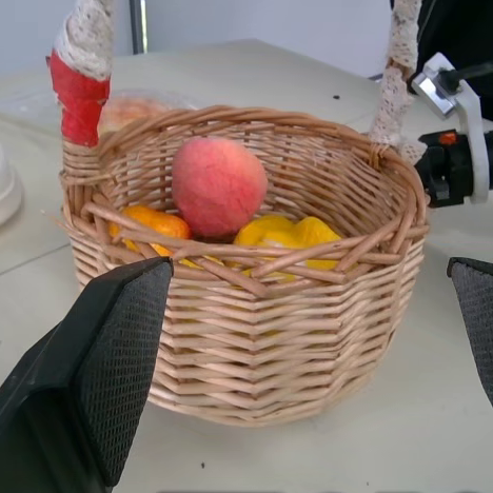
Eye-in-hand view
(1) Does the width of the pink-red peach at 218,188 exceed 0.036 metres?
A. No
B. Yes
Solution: B
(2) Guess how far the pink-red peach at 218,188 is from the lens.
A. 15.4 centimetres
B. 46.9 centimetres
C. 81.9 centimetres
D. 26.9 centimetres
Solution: D
